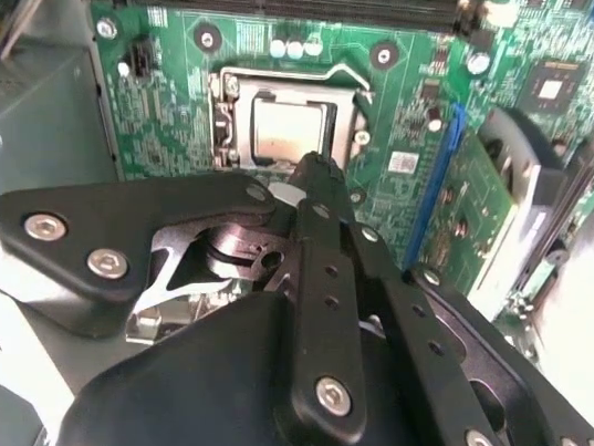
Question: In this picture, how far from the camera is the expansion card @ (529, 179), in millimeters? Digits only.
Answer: 138

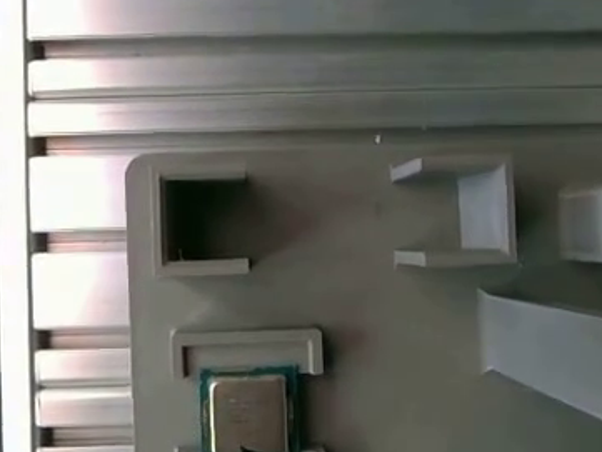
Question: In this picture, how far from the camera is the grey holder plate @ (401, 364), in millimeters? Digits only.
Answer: 272

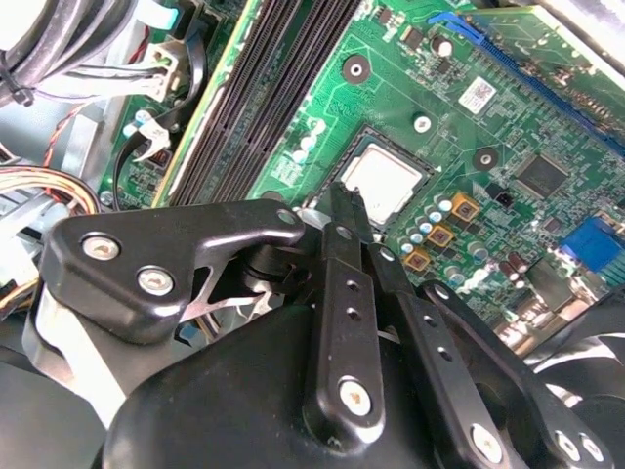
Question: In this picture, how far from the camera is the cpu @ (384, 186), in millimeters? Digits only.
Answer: 185

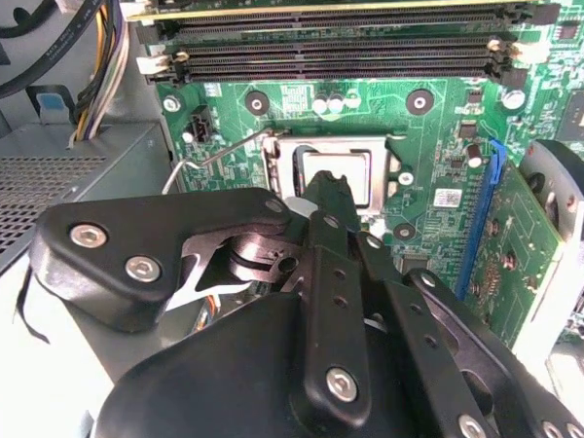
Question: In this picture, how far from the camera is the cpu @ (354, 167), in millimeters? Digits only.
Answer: 190

